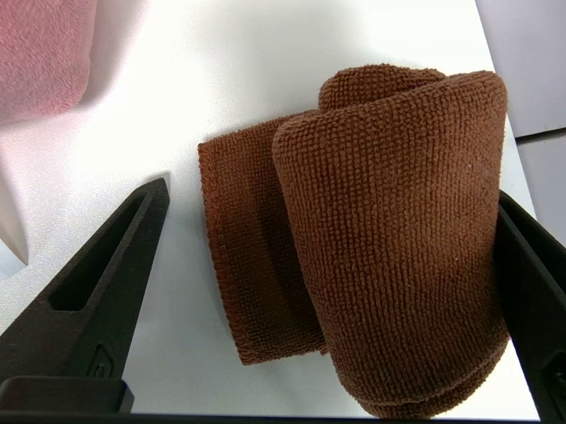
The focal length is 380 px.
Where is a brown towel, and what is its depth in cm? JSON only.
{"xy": [371, 196], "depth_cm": 8.5}
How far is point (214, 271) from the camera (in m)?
0.13
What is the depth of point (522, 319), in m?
0.09
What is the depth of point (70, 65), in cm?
9.3
